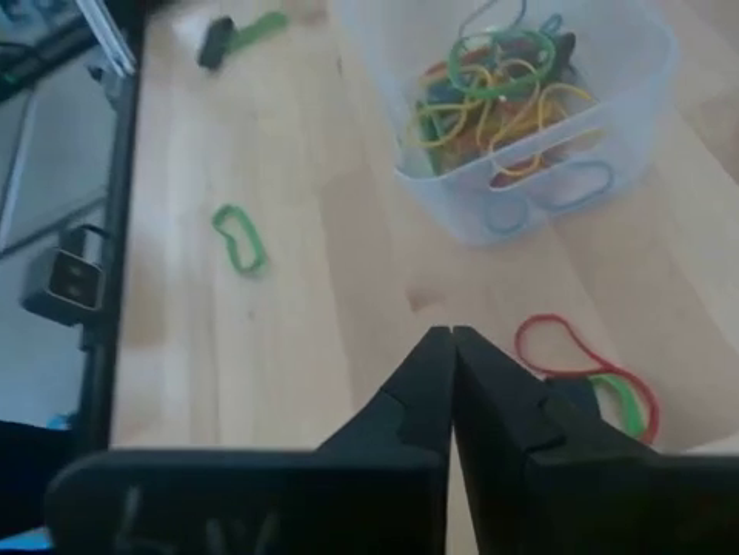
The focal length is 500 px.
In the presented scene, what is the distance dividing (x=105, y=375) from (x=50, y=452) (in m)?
0.08

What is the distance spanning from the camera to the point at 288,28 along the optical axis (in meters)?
0.50

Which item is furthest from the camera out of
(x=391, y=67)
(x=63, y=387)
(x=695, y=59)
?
(x=63, y=387)

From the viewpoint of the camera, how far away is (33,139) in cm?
233.7

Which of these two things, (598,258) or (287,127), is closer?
(598,258)

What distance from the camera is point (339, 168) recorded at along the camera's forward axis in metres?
0.38

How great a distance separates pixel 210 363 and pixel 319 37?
31.6cm

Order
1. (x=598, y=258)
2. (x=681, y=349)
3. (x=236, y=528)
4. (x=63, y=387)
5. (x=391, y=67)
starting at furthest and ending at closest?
(x=63, y=387), (x=391, y=67), (x=598, y=258), (x=681, y=349), (x=236, y=528)

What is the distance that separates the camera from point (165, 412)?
1.130 feet

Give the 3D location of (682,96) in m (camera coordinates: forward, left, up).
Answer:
(0.286, -0.187, 0.108)

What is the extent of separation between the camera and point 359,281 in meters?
0.33

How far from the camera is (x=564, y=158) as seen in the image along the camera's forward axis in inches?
9.60

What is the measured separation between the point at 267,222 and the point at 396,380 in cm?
32.3

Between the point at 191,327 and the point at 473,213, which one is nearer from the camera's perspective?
the point at 473,213

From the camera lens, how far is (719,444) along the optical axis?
204 mm

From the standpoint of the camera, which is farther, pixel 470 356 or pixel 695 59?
pixel 695 59

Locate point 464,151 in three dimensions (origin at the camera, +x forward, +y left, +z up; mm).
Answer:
(313, -60, 79)

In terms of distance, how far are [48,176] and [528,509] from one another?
247.3 centimetres

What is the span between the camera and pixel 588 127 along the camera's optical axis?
0.735 ft

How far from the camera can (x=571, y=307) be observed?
0.26 metres

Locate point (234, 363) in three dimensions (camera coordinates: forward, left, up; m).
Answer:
(0.338, 0.088, -0.056)

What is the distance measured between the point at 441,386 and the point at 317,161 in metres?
0.34
